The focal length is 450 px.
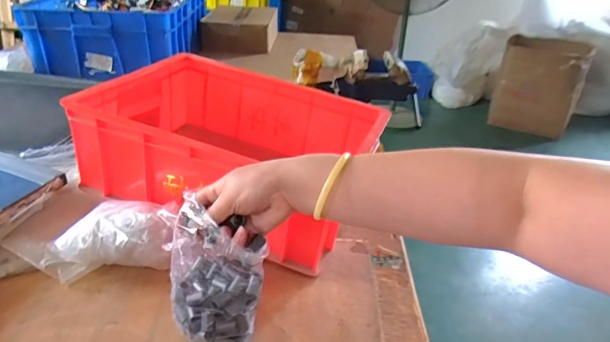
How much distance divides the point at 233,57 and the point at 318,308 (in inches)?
48.58

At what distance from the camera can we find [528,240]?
35.6cm

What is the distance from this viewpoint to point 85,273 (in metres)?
0.557

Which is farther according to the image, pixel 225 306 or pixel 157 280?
pixel 157 280

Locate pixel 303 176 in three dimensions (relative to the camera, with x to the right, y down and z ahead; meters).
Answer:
(-0.002, 0.005, 0.417)

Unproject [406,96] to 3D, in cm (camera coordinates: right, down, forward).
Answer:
(25.0, -18.2, 109.1)

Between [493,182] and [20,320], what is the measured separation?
1.697 feet

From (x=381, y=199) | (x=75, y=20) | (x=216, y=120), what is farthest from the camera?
(x=75, y=20)

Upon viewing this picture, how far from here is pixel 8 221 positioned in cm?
58.1

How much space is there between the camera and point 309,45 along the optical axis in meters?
1.903

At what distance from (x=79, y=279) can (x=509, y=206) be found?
1.623 feet

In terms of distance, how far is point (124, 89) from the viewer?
69.3 centimetres

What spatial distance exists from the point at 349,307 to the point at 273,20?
129.2 cm

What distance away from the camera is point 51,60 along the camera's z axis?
121.8 cm

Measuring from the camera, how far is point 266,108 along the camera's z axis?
803 mm

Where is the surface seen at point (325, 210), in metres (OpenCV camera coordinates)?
(0.019, 0.037, 0.420)

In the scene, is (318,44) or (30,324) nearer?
(30,324)

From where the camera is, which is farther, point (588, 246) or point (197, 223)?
point (197, 223)

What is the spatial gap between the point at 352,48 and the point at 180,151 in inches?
56.36

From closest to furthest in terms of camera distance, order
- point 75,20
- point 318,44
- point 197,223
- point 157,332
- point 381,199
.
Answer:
point 381,199, point 197,223, point 157,332, point 75,20, point 318,44

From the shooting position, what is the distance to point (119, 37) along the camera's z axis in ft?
3.863

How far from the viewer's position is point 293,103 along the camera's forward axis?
0.782 metres

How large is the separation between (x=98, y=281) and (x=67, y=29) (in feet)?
2.865
